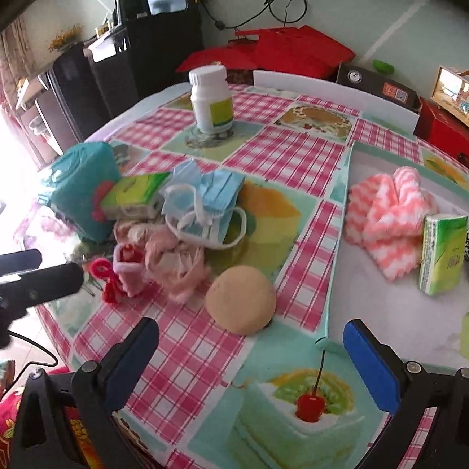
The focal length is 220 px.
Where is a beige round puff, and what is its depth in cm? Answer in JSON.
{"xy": [242, 303], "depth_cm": 14.7}
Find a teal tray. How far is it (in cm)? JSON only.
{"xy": [406, 319], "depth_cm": 13.9}
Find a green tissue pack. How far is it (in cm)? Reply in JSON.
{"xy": [134, 195], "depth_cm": 16.7}
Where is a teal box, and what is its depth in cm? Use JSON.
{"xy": [79, 188], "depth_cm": 14.5}
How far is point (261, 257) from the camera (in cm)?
18.0
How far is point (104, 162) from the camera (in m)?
0.161
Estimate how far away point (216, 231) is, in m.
0.167
